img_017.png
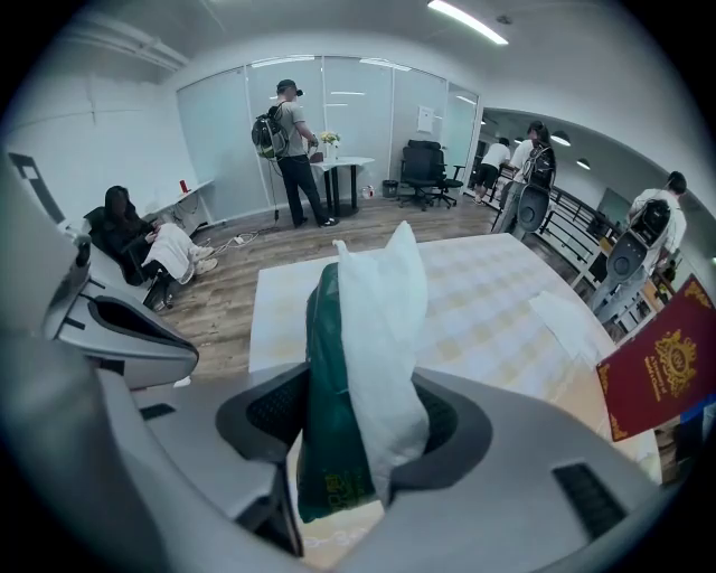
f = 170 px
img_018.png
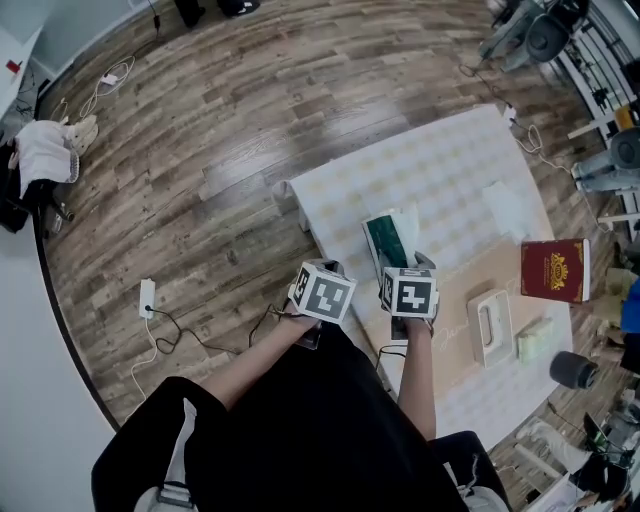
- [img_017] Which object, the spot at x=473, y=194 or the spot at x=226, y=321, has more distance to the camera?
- the spot at x=473, y=194
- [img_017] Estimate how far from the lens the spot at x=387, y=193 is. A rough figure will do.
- about 2.9 meters
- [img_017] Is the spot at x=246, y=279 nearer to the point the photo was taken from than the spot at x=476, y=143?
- yes
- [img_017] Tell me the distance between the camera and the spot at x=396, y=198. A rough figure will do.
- about 2.9 meters
